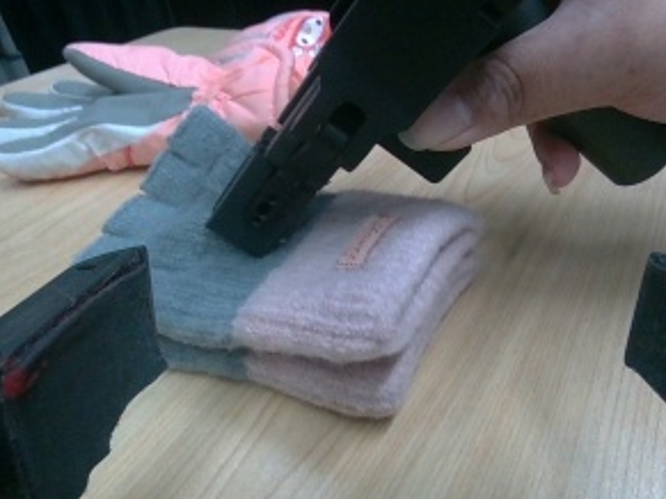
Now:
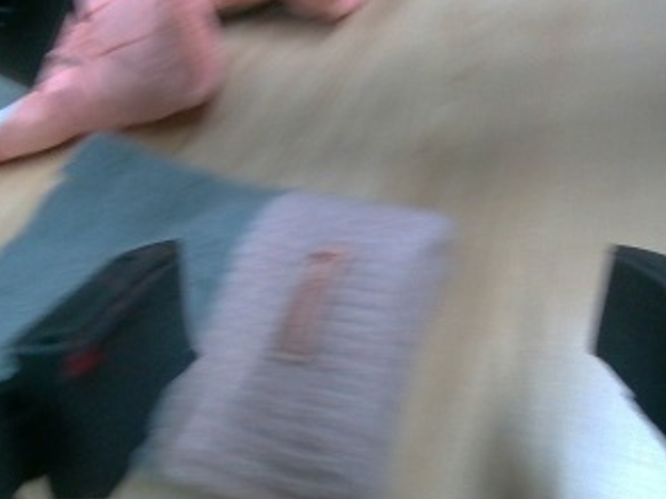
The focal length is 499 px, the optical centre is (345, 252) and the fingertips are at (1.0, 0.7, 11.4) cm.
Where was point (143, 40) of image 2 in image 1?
[263, 92]
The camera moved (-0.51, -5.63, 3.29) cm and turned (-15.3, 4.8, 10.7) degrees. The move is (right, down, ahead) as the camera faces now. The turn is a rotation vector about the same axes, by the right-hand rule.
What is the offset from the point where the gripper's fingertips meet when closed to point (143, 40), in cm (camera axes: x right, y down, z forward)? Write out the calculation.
Match in image 1: (263, 92)
Lens distortion: small
With the camera's turn undone = (263, 92) rotated by (15.3, -4.8, -10.7) degrees = (159, -51)
Parallax in y = -51 - 40 = -91 px
Pixels from centre = -51 - 252 = -303 px
Depth = (focal length * move down - pixels from centre * move ahead) / parallax = (499 * (-5.63) - (-303) * 3.29) / (-91) = (-2809.37 - (-996.87)) / (-91) = -1812.5 / (-91) = 19.9 cm
Right of the camera ≈ -8.2 cm
Down from the camera ≈ -8.6 cm
From the fingertips = (right, down, depth) - fingertips = (-8.2, -8.6, 19.9) - (1.0, 0.7, 11.4) = (-9.2, -9.3, 8.5) cm
Would closing now pinch that exact spot? no
